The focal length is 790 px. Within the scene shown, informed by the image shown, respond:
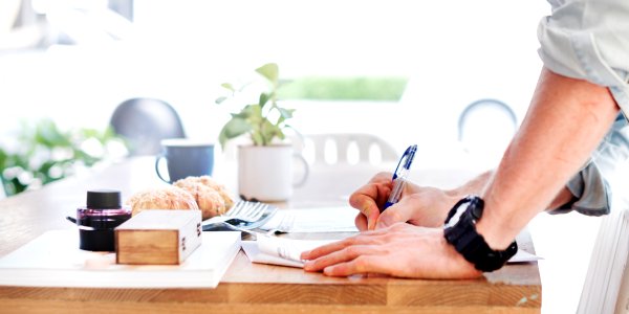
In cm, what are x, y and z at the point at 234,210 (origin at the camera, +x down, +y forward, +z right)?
(9, 139, -14)

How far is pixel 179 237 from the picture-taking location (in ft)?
2.87

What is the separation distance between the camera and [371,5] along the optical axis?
10.1m

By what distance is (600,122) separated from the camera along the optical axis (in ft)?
2.90

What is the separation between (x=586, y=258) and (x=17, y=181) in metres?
2.38

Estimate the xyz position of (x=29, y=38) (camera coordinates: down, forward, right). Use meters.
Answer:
(-0.82, 5.51, -1.97)

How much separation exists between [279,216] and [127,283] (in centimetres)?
59

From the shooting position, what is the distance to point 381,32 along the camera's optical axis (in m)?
9.66

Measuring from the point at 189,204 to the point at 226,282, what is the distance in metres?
0.32

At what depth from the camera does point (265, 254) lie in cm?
101

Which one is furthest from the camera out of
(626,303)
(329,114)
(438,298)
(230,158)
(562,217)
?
(329,114)

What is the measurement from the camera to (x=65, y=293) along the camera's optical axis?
0.88m

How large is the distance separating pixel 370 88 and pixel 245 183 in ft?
33.1

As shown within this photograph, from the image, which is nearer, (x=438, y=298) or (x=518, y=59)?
(x=438, y=298)

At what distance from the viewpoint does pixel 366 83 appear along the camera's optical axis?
11.6 meters

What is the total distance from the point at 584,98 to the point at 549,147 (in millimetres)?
66

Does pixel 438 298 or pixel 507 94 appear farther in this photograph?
pixel 507 94

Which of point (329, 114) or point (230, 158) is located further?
point (329, 114)

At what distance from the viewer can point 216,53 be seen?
804cm

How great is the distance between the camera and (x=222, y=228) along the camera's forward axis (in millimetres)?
1220

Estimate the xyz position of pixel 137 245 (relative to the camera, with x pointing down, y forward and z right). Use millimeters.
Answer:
(99, 884, -197)

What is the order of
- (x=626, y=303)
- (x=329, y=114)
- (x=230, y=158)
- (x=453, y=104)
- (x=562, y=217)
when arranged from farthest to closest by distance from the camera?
(x=329, y=114), (x=453, y=104), (x=230, y=158), (x=562, y=217), (x=626, y=303)

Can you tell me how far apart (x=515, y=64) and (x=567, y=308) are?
5.33 m
